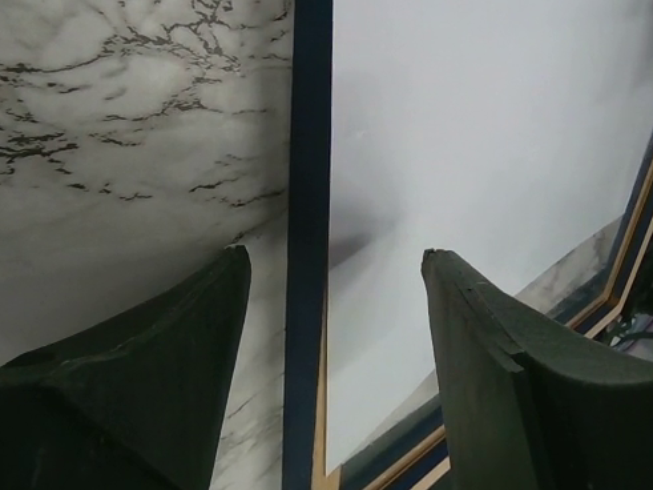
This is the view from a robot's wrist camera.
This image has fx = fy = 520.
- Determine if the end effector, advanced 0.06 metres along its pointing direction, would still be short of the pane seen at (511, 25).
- yes
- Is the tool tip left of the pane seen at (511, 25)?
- yes
